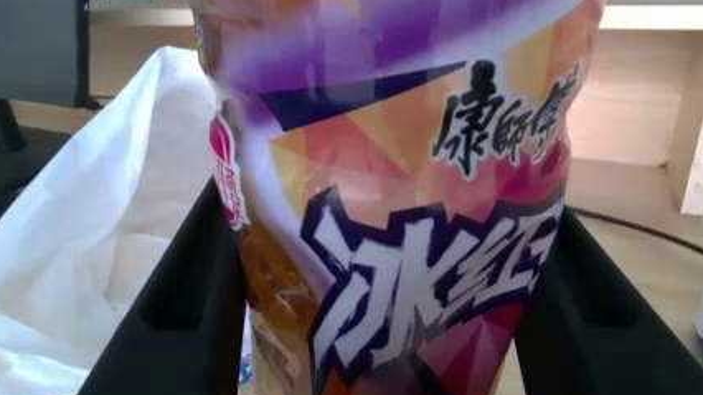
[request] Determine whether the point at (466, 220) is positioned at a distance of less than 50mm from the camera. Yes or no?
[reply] No
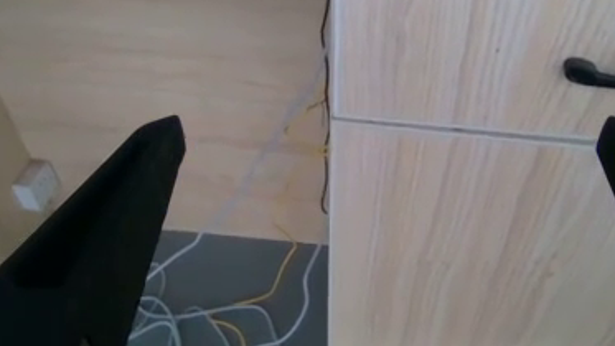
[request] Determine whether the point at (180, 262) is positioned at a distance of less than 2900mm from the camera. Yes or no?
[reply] Yes
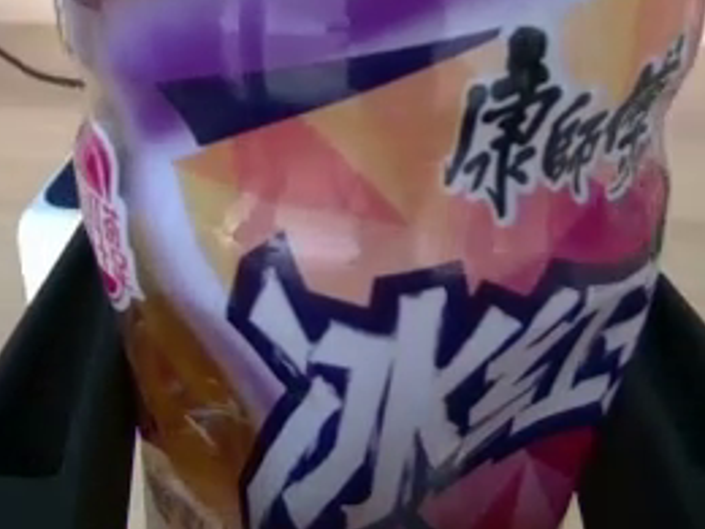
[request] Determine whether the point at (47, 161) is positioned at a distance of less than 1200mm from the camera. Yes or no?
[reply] Yes
